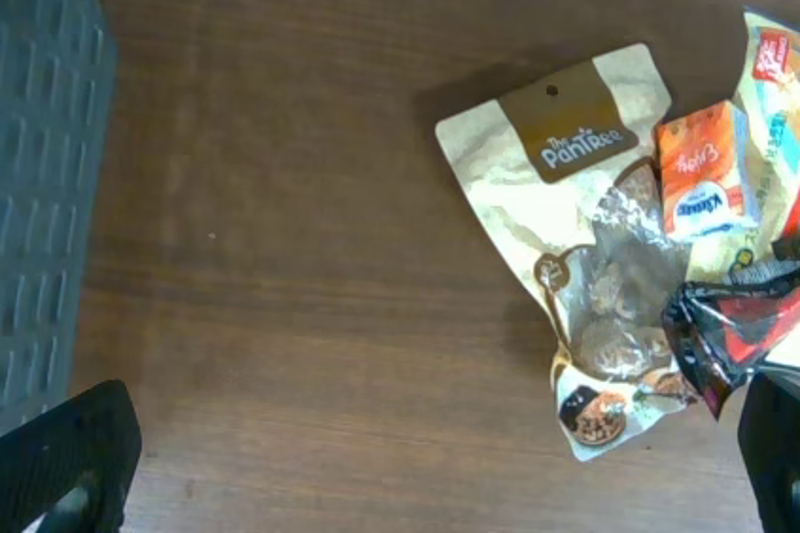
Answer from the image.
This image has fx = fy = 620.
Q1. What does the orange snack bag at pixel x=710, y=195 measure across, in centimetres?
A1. 4.8 centimetres.

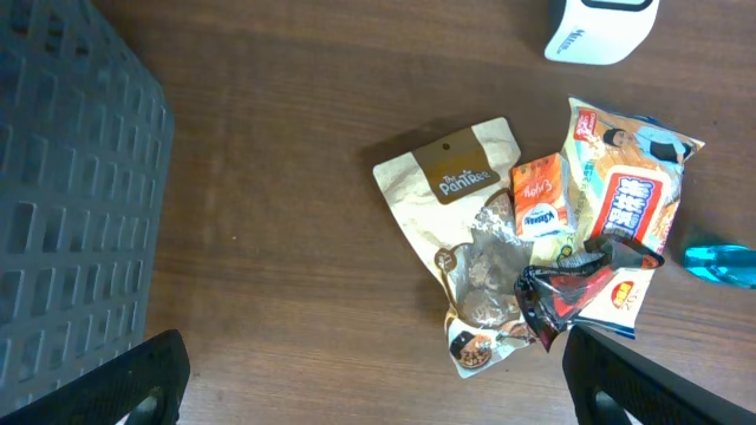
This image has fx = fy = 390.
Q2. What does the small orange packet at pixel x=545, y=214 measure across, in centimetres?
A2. 4.6 centimetres.

